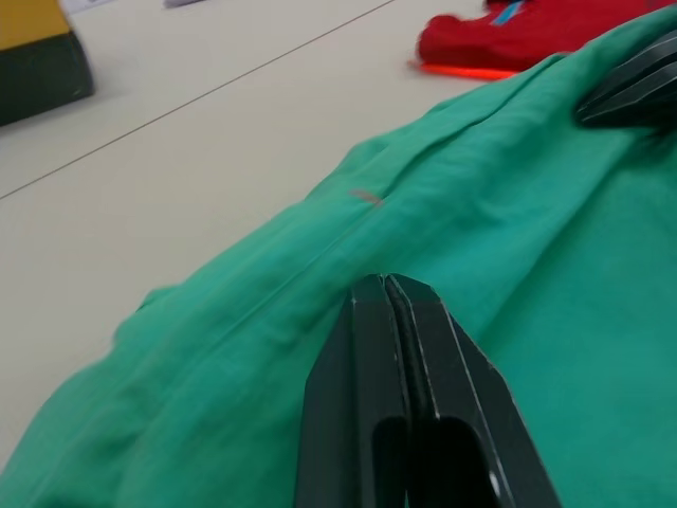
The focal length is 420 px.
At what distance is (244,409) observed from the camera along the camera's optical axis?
75 millimetres

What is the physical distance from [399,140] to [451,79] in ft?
0.623

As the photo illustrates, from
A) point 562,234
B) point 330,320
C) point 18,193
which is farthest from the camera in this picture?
point 18,193

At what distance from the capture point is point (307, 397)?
0.061 metres

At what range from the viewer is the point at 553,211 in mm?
122

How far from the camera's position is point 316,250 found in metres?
0.099

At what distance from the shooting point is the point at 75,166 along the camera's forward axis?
258 mm

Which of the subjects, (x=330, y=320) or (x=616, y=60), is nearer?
(x=330, y=320)

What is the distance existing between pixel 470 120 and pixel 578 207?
0.044 m

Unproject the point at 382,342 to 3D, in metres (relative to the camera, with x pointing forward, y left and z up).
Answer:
(0.065, -0.007, -0.014)

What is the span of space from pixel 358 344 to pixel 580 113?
0.145 metres

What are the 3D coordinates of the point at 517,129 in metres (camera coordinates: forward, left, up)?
(0.135, -0.059, 0.040)

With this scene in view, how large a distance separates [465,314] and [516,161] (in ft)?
0.198

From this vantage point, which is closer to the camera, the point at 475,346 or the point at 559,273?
the point at 475,346

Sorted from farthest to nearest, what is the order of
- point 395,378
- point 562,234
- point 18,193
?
1. point 18,193
2. point 562,234
3. point 395,378

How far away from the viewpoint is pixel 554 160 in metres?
0.140

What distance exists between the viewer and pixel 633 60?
157mm

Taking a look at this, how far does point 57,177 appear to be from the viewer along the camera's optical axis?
0.250 metres

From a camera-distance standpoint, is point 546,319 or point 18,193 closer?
point 546,319

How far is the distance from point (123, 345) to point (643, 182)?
16.4 cm

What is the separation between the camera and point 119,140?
0.918 ft

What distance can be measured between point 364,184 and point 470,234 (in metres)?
0.032

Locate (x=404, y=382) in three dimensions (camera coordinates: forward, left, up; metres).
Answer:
(0.060, -0.010, -0.019)
